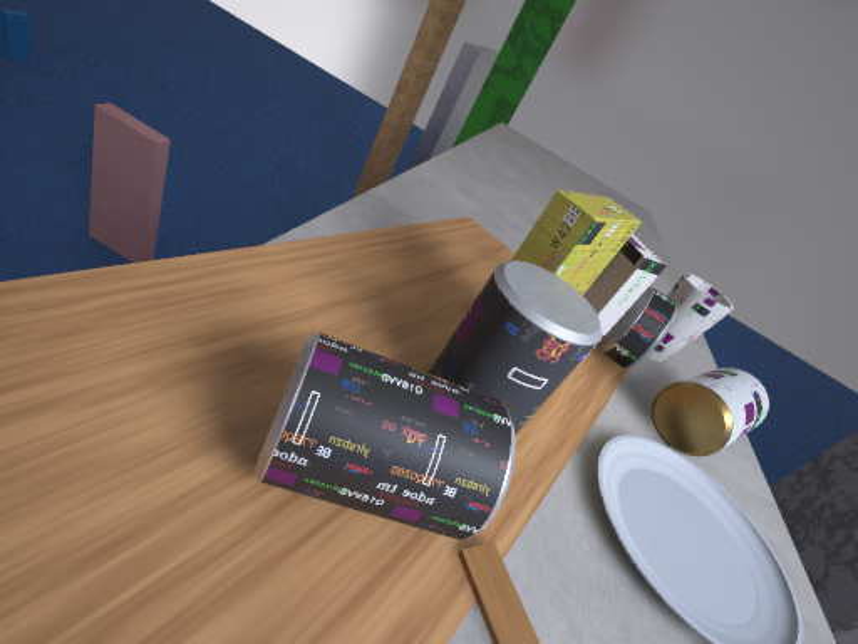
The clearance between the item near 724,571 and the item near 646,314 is 3.6 inches.
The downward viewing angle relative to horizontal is 32 degrees.
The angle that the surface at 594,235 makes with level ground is 90 degrees.
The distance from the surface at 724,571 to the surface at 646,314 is 8.7 inches.
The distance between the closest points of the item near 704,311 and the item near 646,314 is 0.9 inches.
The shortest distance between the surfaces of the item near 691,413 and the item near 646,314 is 1.4 inches.
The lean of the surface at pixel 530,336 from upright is 0 degrees.
